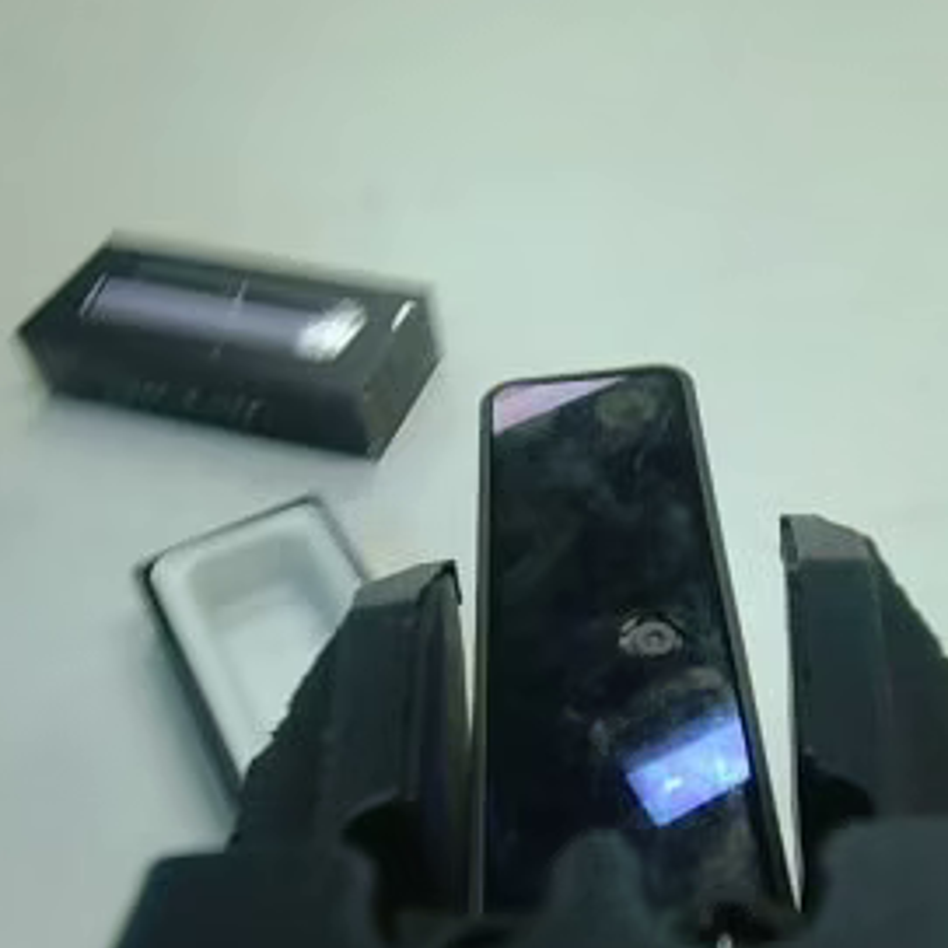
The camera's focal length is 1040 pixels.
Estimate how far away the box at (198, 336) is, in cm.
30.2
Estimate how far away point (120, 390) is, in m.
0.307
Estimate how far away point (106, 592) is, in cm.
27.3
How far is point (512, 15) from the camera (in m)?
0.475
